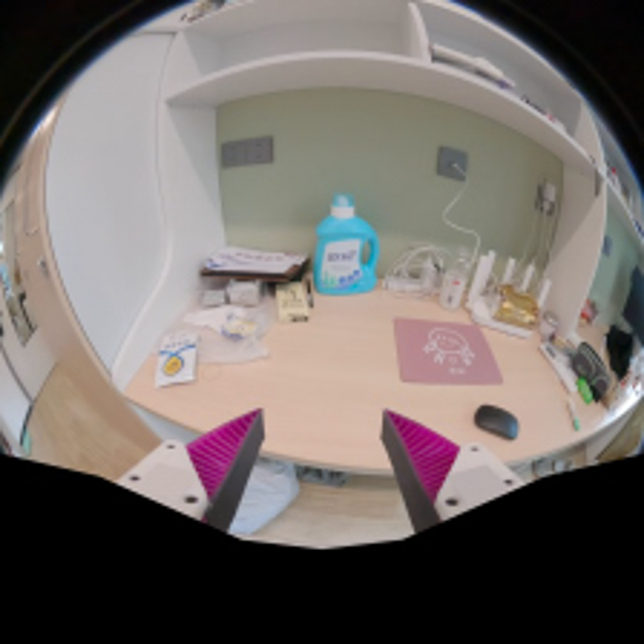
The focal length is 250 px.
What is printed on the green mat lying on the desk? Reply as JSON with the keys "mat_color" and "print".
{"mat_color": "pink, not green", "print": "a white cartoon-like drawing"}
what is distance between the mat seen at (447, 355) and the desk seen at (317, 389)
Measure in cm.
30.7
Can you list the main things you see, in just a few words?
Desk, blue detergent bottle, pink mat, mouse, router, papers, plastic bag, wall sockets, shelves
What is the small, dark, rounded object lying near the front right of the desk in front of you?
A computer mouse
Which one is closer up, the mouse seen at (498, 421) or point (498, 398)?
mouse seen at (498, 421)
